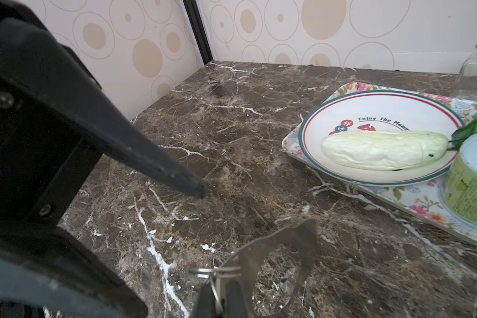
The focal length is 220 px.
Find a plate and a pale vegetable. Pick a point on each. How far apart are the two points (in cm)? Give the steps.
Plate: at (371, 110), depth ≈ 36.3 cm
Pale vegetable: at (385, 149), depth ≈ 26.3 cm
Difference across the image ≈ 8.9 cm
Depth difference = 36.3 - 26.3 = 10.0 cm
Distance = √(difference across the image² + depth difference²) = √(8.9² + 10.0²) = 13.4 cm
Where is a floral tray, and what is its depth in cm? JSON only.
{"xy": [415, 198], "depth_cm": 26.1}
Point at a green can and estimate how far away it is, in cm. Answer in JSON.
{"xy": [473, 200], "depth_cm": 21.1}
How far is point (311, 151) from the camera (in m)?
0.333
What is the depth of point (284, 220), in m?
0.297
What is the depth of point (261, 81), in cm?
57.4
